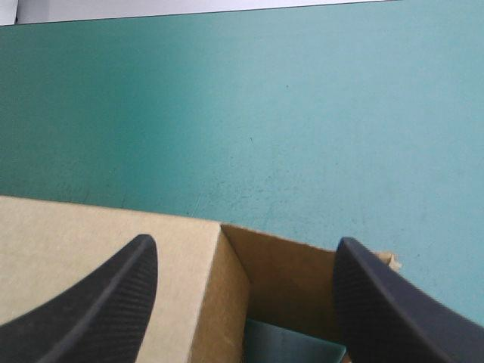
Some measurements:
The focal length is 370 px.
> Lateral offset, tool tip to the teal-green cover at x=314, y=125?
88 mm right
